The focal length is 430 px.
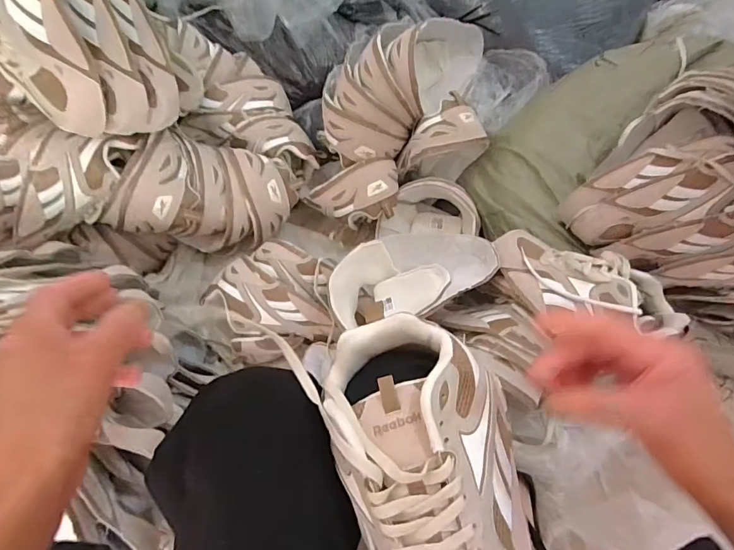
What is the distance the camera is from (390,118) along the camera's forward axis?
0.710 meters

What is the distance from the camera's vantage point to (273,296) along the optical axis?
0.660 metres

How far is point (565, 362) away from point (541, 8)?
0.934 m

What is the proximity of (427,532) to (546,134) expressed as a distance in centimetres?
67.6

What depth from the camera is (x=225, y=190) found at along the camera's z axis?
0.710 meters

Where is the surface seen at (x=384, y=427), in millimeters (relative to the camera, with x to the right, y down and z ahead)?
(13, 104, 293)

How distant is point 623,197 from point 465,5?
59.8 centimetres

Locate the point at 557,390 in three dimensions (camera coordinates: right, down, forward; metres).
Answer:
(0.110, 0.067, 0.237)

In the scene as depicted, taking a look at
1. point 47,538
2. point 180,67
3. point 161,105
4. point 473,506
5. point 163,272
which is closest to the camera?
point 47,538

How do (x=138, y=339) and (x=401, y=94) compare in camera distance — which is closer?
(x=138, y=339)

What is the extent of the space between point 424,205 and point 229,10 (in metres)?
0.505

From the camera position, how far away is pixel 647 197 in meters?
0.528

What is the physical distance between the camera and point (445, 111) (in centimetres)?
71.6

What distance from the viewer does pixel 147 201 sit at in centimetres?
66.1

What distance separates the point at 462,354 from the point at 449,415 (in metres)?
0.050

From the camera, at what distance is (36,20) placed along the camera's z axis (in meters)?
0.473

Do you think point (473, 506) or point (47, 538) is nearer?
point (47, 538)

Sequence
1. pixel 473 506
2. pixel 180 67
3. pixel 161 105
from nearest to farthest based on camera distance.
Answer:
pixel 473 506 < pixel 161 105 < pixel 180 67

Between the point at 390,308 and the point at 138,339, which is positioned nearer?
the point at 138,339

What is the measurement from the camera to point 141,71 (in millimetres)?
580

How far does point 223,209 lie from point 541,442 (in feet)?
1.947

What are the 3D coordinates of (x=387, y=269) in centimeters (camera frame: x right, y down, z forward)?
(3.5, -0.9, 67.9)

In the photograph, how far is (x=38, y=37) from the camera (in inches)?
19.14
